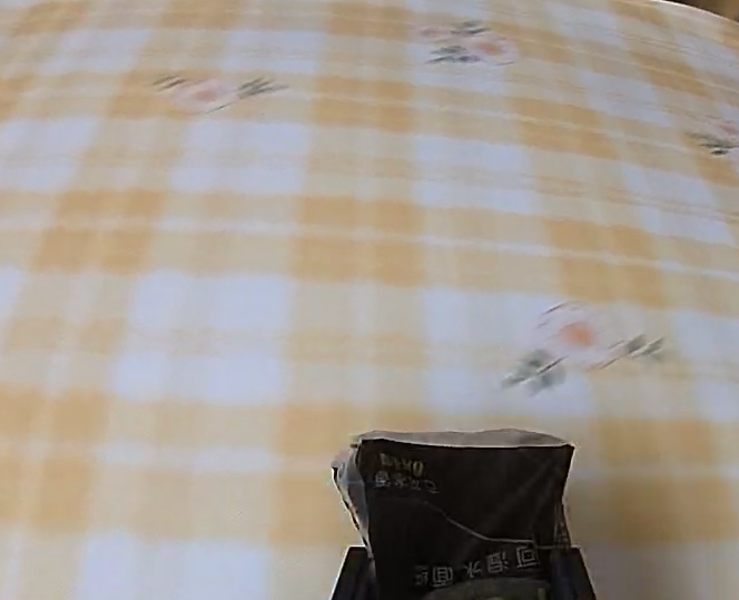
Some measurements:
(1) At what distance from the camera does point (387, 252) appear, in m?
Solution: 0.268 metres.
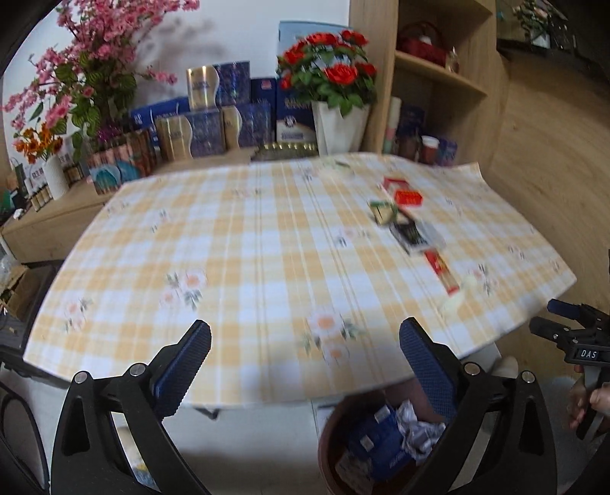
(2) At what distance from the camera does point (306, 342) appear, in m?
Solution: 0.225 metres.
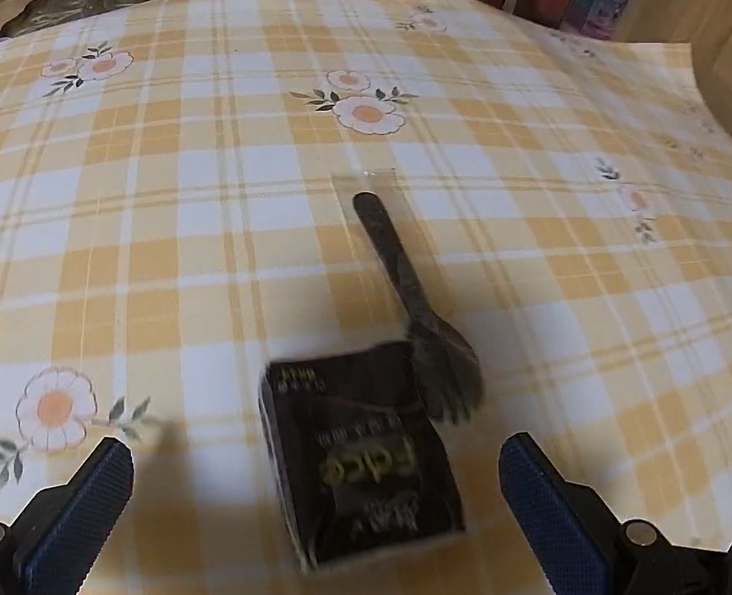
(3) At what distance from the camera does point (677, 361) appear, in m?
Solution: 0.189 metres.
